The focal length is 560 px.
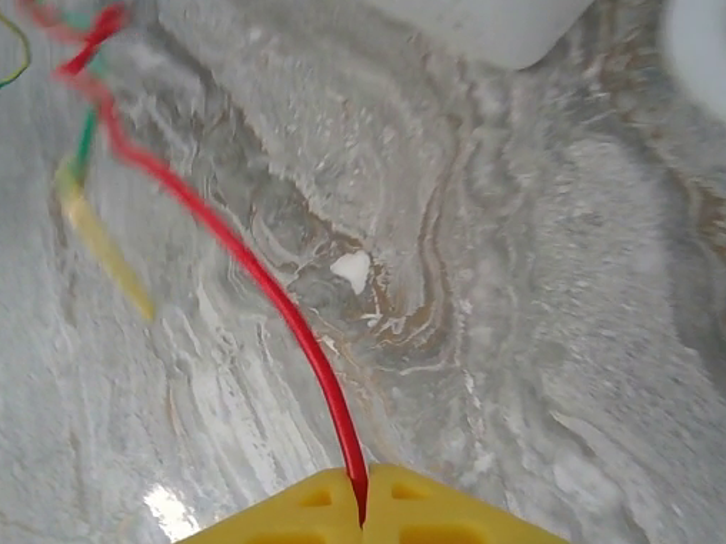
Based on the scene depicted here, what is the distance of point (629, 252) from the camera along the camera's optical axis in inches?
9.13

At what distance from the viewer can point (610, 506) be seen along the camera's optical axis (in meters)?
0.200

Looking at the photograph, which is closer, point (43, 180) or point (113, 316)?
point (113, 316)

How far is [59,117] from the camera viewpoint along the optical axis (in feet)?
1.231

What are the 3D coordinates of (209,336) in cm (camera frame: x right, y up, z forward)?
(-7.7, -3.2, 27.7)

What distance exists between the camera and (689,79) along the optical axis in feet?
0.465

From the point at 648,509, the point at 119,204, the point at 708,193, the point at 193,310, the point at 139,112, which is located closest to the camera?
the point at 648,509

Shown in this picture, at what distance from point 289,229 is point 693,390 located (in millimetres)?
191

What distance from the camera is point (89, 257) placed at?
321mm

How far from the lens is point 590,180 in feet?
0.815

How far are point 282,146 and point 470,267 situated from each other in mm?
128

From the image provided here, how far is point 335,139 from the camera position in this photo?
11.77 inches

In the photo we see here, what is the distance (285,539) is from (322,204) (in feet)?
0.741

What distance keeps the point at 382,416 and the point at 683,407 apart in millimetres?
115

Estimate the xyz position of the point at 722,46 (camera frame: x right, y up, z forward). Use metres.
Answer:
(0.090, 0.056, 0.141)

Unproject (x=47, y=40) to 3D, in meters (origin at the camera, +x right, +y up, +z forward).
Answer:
(-0.235, 0.173, 0.413)

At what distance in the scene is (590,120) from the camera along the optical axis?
0.850ft

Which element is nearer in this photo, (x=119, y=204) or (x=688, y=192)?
(x=688, y=192)

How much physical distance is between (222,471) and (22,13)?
406 mm

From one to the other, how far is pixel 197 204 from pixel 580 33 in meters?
0.218

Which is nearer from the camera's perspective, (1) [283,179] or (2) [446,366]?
(2) [446,366]

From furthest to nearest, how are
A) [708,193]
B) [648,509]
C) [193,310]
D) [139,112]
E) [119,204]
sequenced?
[139,112]
[119,204]
[193,310]
[708,193]
[648,509]

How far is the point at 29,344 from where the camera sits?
31.0 cm
